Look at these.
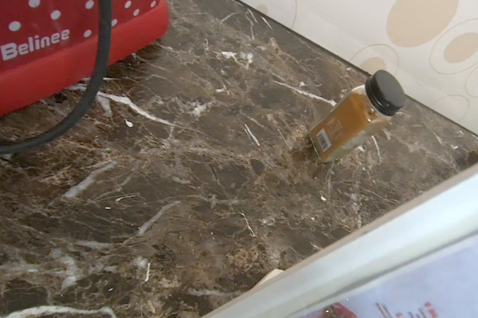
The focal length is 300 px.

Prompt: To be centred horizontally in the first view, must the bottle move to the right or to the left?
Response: Left

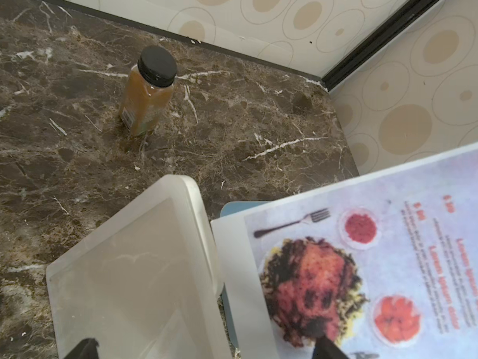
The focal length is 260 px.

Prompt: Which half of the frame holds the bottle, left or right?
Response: Left

